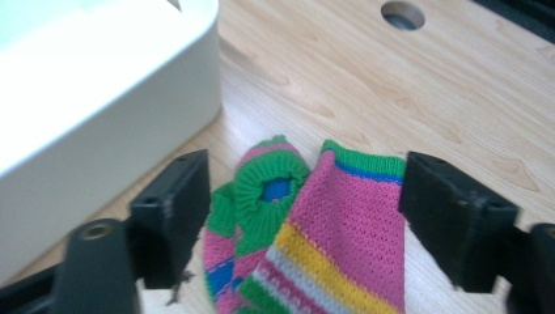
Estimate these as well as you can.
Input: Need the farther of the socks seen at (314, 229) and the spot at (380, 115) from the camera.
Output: the spot at (380, 115)
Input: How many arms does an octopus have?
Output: Eight arms
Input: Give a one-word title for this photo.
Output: Knitwear
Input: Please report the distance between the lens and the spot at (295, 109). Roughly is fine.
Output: about 242 millimetres
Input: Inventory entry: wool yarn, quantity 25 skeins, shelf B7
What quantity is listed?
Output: The listed quantity is 25 skeins.
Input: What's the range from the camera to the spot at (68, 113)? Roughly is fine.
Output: about 221 millimetres
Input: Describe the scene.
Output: Colorful striped knitwear, mostly pink and green, lies on a light wood surface between two dark gripper fingers. A white container stands at the left, and there is a round hole in the surface near the top right.
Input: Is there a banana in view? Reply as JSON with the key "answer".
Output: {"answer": "no"}
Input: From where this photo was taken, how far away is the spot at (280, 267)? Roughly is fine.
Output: about 136 millimetres
